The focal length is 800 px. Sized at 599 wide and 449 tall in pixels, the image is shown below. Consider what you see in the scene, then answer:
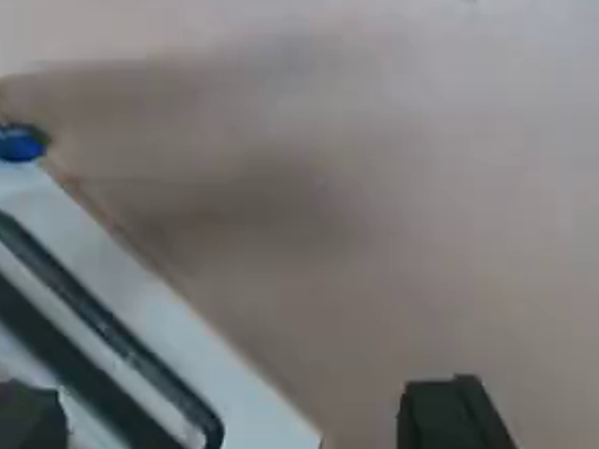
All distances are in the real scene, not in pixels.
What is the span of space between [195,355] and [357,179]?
0.148 metres

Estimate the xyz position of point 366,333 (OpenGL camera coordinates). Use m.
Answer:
(0.044, -0.071, -0.534)

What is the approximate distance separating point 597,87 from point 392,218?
14.8 centimetres

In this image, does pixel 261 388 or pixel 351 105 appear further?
pixel 261 388

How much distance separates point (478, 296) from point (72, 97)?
29.2cm

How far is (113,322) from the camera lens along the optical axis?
372 mm

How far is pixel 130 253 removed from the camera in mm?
513

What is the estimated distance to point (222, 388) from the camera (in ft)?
1.591

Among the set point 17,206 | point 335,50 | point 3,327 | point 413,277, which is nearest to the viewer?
point 3,327

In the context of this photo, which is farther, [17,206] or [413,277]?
[413,277]

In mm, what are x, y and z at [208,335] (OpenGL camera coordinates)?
(-59, -71, -521)

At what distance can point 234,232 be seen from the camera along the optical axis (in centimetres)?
52.1

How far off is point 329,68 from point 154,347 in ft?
0.643

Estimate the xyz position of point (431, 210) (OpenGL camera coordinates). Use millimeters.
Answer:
(84, 10, -507)

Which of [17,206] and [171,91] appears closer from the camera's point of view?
[17,206]

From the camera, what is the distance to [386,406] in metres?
0.548

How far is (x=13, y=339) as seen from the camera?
363 millimetres

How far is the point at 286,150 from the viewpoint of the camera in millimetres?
503

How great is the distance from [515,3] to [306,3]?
12.5 centimetres

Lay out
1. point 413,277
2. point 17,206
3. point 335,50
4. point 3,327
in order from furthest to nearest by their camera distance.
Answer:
point 413,277
point 335,50
point 17,206
point 3,327

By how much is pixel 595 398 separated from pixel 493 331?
0.082 metres

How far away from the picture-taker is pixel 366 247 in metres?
0.517

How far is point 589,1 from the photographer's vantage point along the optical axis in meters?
0.462
